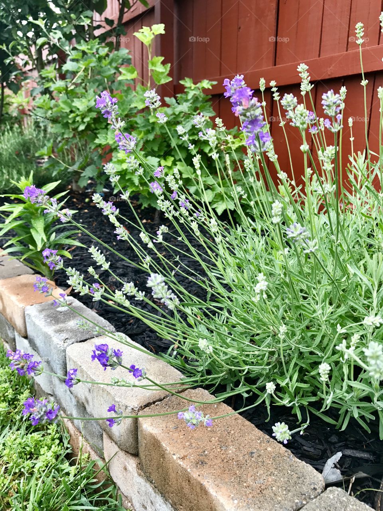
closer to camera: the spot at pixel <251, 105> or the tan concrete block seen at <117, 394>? the spot at pixel <251, 105>
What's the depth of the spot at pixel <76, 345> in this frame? 116.3 cm
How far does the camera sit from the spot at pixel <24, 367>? 111.4 cm
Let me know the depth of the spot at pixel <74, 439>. 119.4 cm
